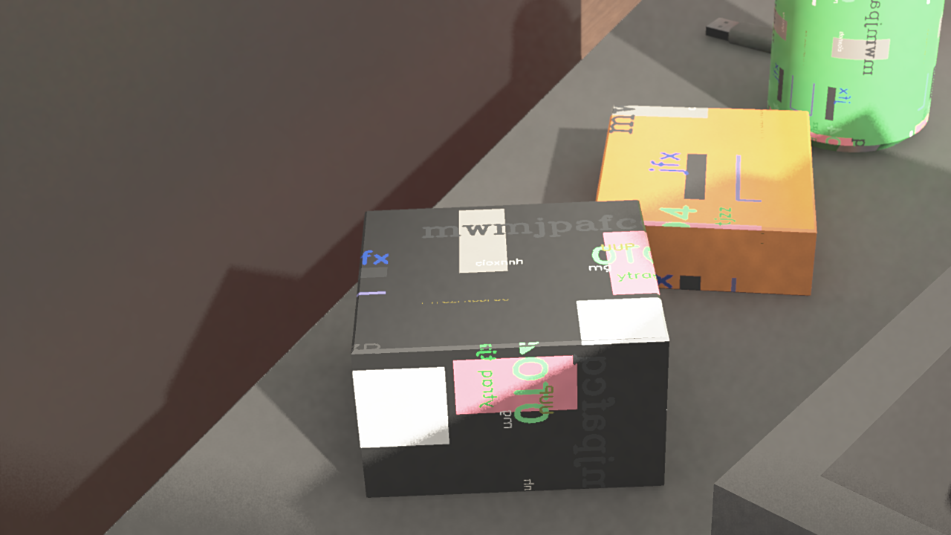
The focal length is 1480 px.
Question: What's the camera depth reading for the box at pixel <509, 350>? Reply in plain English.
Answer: Around 0.390 metres.

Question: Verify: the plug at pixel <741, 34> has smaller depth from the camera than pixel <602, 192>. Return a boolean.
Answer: false

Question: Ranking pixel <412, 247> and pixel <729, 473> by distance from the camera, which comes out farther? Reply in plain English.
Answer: Pixel <412, 247> is deeper.

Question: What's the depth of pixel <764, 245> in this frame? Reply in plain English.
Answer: Approximately 0.484 metres.

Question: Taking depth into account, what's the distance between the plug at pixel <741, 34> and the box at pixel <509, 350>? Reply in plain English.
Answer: Approximately 0.314 metres.

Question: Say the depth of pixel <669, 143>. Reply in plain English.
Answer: I'd say 0.533 metres.

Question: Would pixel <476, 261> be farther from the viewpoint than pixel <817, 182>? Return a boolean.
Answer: false

